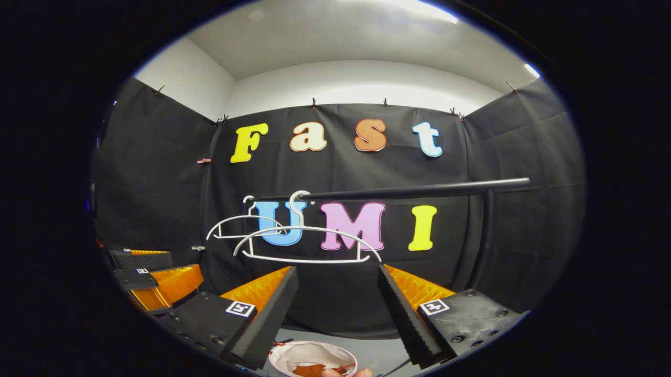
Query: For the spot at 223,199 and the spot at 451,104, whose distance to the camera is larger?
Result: the spot at 451,104
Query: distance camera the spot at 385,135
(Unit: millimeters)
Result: ~990 millimetres
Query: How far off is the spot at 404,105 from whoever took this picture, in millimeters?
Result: ~1092 millimetres
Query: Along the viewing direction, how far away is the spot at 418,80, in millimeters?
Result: ~1271 millimetres
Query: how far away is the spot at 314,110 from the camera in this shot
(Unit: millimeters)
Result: ~1053 millimetres
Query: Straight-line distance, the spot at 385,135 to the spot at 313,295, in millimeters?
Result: ~1245 millimetres
